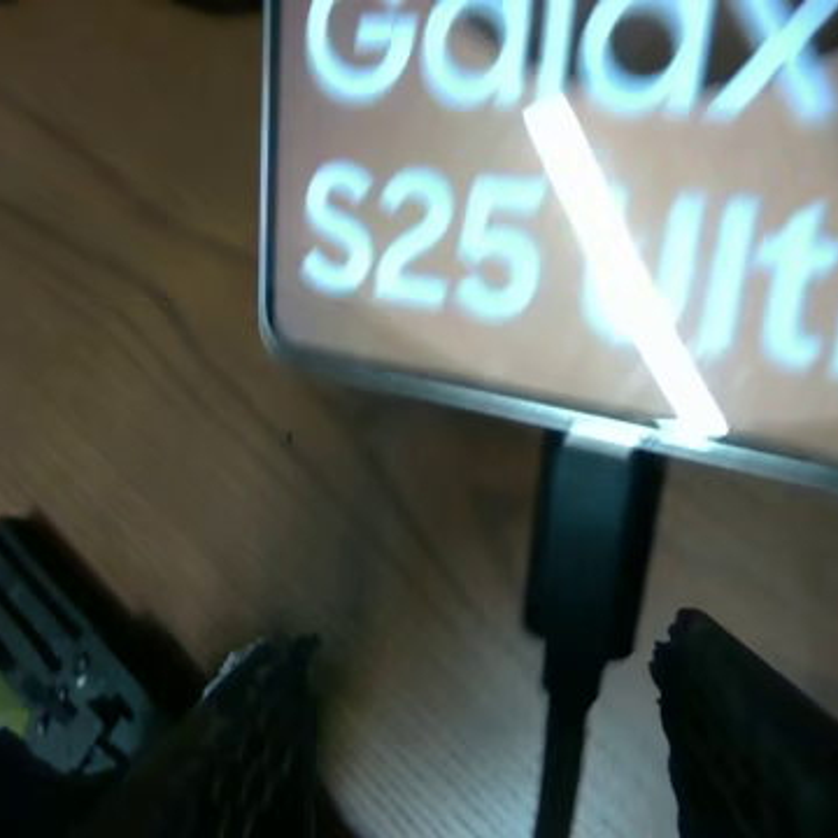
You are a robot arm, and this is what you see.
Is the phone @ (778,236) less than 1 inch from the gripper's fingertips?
nope
